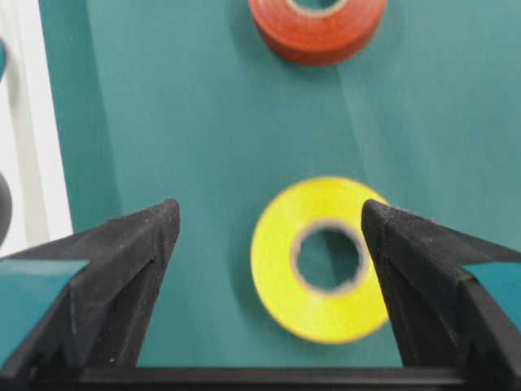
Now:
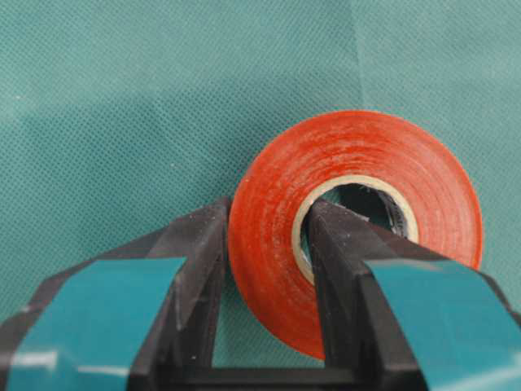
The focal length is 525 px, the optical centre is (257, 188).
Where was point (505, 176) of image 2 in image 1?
out of view
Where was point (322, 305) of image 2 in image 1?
on the gripper
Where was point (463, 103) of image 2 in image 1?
out of view
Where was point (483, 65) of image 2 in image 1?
out of view
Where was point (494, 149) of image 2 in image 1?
out of view
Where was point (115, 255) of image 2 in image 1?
on the gripper
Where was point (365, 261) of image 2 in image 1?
on the gripper
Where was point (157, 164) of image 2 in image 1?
out of view
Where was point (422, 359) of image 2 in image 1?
on the gripper
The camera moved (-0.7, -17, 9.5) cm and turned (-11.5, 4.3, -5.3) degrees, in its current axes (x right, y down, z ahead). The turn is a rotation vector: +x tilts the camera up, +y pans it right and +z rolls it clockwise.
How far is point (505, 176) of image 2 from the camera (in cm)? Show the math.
Match in image 1: out of view, so can't triangulate
Estimated depth ≈ 17.5 cm
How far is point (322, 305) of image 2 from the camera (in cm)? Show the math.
Match in image 1: it moves with the camera, so can't triangulate
Estimated depth ≈ 13.7 cm
